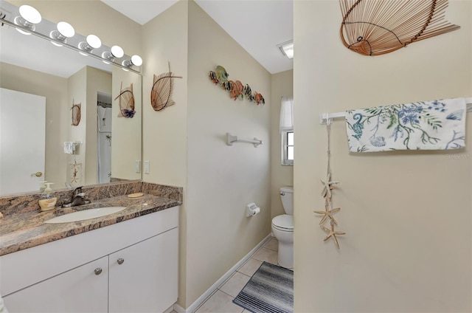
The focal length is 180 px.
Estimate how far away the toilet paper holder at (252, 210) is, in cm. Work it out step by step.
Endpoints: (252, 202), (252, 216)
Actual size ≈ 15.9 cm
Apparent size = 216 - 202 = 14 px
Depth = focal length · actual size / apparent size = 180 · 15.9 / 14 = 204.4 cm
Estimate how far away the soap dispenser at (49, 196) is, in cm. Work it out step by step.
Endpoints: (47, 182), (47, 210)
Actual size ≈ 18.3 cm
Apparent size = 210 - 182 = 28 px
Depth = focal length · actual size / apparent size = 180 · 18.3 / 28 = 117.6 cm
